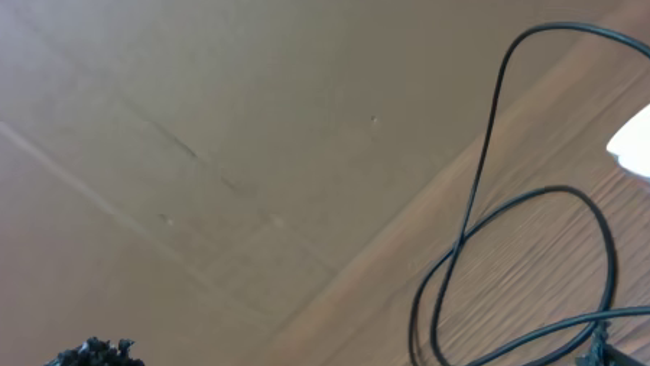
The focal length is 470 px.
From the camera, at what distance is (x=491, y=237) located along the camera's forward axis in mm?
422

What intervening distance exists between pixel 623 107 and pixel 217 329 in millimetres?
597

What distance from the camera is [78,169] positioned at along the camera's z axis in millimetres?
636

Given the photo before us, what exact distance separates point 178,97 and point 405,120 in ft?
0.943

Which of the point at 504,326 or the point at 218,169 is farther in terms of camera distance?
the point at 218,169

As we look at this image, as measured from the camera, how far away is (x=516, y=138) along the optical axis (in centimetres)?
50.9

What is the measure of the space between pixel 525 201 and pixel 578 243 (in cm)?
9.1

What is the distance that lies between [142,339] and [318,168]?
379mm

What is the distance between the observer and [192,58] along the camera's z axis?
58.6 centimetres

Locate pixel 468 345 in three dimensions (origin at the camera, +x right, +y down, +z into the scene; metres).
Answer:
(0.111, 0.125, 0.352)

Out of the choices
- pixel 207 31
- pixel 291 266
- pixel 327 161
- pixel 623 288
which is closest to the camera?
pixel 623 288

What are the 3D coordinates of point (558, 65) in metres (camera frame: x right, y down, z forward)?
(0.281, -0.141, 0.548)

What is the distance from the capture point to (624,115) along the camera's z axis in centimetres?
38.5

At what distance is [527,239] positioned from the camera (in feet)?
1.247

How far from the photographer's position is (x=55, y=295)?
0.695m

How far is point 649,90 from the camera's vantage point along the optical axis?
1.249 feet

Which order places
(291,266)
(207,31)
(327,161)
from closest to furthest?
(207,31)
(327,161)
(291,266)

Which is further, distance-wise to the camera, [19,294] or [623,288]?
[19,294]

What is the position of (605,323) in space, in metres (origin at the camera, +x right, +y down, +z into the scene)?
(0.169, 0.084, 0.267)

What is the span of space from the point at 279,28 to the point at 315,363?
39.6 centimetres

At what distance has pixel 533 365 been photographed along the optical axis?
0.288 m

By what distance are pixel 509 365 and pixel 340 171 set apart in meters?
0.362

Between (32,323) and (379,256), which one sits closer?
(379,256)
